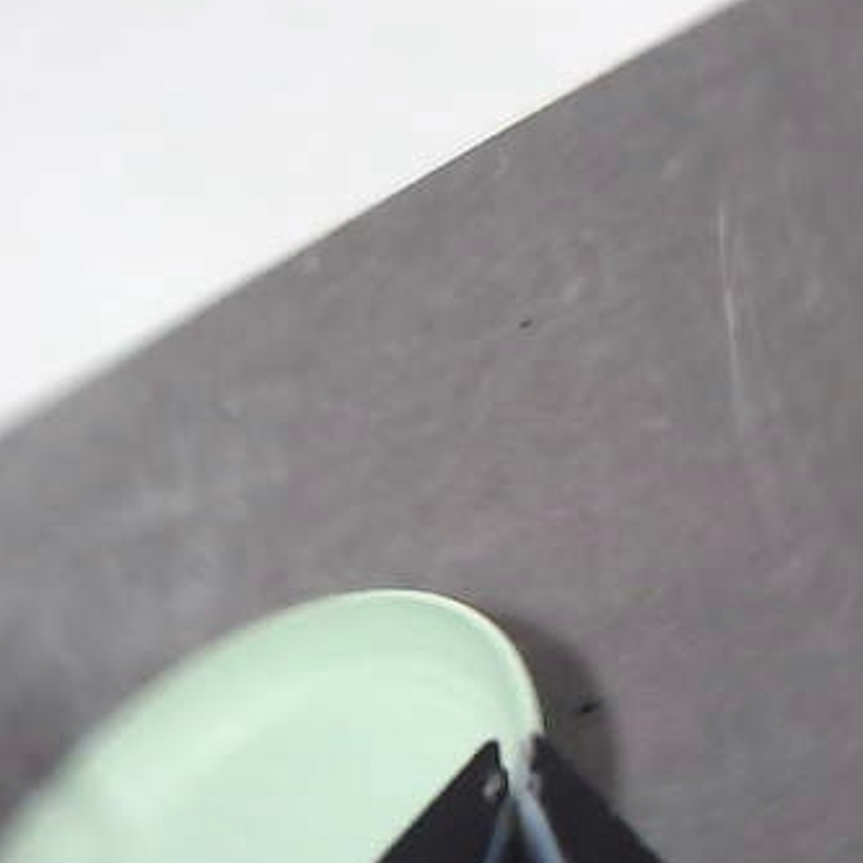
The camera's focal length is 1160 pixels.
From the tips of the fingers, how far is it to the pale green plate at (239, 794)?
241 mm
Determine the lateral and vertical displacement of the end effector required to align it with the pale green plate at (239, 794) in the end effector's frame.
left: 83 mm and down: 127 mm
